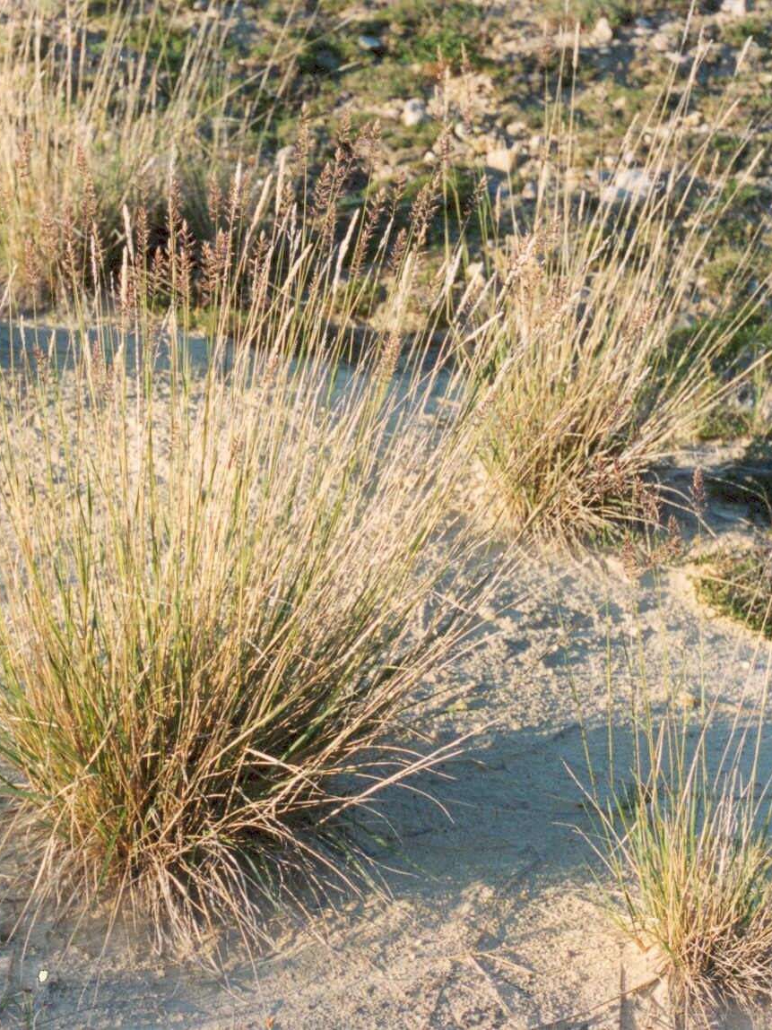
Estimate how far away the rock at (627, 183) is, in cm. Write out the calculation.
Edges: (603, 188), (658, 185)
True size ≈ 29.9 cm
Size in pixels = √((658 − 603)² + (188 − 185)²) = 55 px
Focal length ≈ 1470 px
Distance = focal length × true size ÷ size in pixels = 1470 × 29.9 ÷ 55 = 799.1 cm
